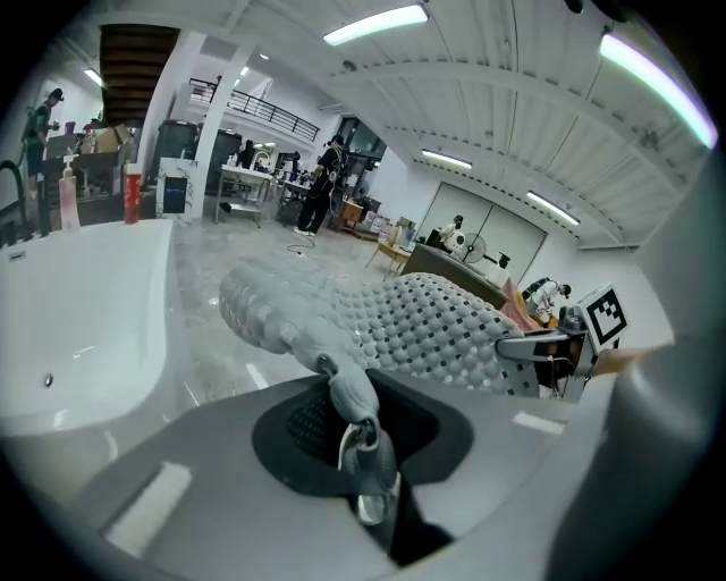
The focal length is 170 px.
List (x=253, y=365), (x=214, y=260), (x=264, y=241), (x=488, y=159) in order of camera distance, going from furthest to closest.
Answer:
(x=488, y=159) > (x=264, y=241) > (x=214, y=260) > (x=253, y=365)

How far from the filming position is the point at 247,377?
66.3 centimetres

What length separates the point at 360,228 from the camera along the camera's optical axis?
191.26 inches

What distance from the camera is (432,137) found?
9.482ft

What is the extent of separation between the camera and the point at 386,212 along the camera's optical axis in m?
5.355

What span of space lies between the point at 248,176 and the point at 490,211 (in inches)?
219.13

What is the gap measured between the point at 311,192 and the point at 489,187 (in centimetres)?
463.2

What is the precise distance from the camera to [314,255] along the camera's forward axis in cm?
222.6

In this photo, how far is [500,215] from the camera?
145.14 inches

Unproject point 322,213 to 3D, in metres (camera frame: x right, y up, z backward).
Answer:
(-0.620, 1.315, -2.861)

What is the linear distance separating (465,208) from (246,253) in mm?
5318

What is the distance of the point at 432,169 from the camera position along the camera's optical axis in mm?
4276

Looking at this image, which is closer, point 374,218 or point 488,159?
point 488,159

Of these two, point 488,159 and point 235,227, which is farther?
point 488,159

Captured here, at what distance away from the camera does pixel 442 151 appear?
3166 mm

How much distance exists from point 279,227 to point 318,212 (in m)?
0.725

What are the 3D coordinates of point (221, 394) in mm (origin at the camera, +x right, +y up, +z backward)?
(-572, -448, -540)

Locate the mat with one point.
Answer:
(437, 326)
